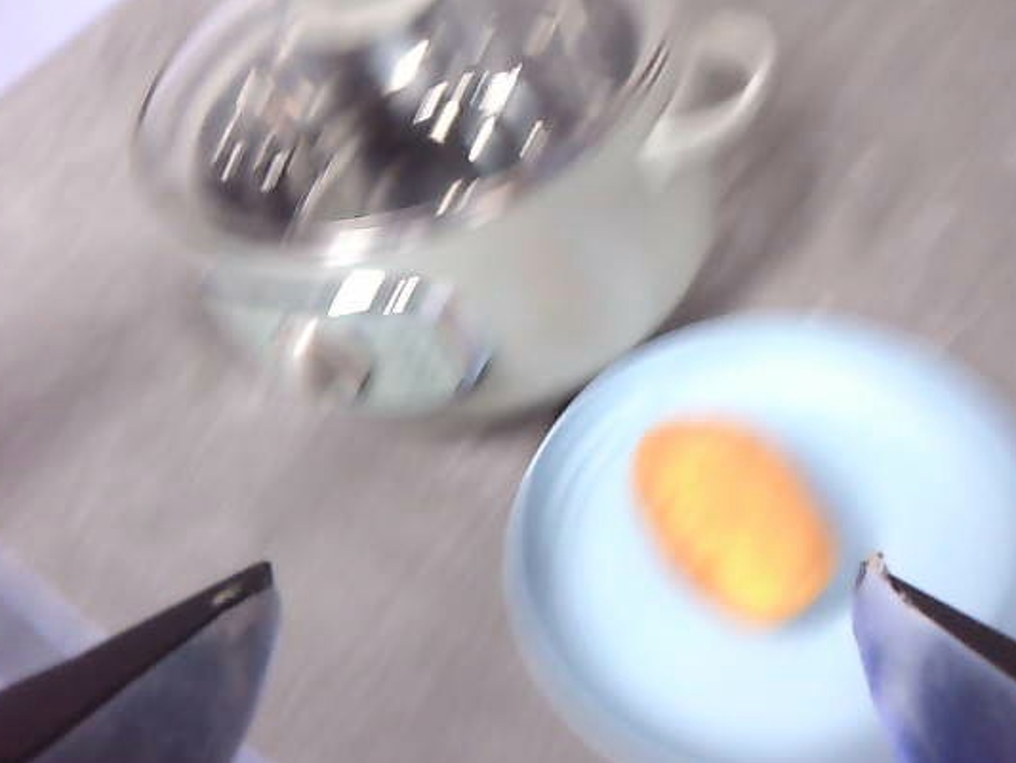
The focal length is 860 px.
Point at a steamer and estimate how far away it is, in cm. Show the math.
Pixel: (553, 288)
Endpoints: (143, 191), (715, 191)
Apparent size = 715 - 143 = 572 px
Physical size: about 24.1 cm
Distance = focal length * physical size / apparent size = 860 * 24.1 / 572 = 36.2 cm
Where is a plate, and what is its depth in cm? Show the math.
Pixel: (934, 441)
Endpoints: (581, 736), (973, 376)
Apparent size = sqrt((973 - 581)^2 + (736 - 376)^2) = 532 px
Physical size: about 22.3 cm
Distance = focal length * physical size / apparent size = 860 * 22.3 / 532 = 36.0 cm
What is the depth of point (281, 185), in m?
0.41
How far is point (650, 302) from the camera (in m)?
0.38
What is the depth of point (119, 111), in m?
0.67
